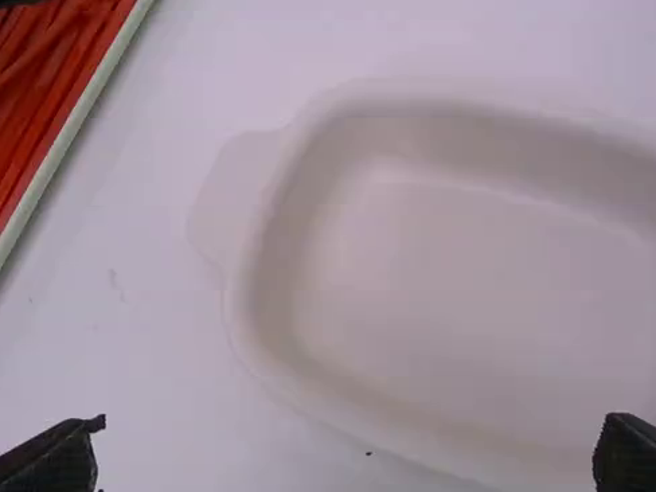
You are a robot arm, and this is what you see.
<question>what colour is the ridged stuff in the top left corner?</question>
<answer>Red-orange</answer>
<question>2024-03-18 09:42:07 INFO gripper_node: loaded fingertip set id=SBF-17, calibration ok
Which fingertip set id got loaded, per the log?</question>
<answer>SBF-17</answer>
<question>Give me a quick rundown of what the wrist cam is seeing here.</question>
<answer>A pale, shallow dish with rounded corners sits on a white surface, running off the right side of the view. Part of something with red-orange ridges and a pale edge shows in the top left corner. Dark gripper tips poke in at the two bottom corners.</answer>
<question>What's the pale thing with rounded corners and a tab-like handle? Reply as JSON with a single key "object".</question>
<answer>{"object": "dish"}</answer>
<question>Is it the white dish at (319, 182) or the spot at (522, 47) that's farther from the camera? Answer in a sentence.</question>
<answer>Between the white dish at (319, 182) and the spot at (522, 47), the object deeper in the scene is the spot at (522, 47).</answer>
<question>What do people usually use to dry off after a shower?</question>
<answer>A towel</answer>
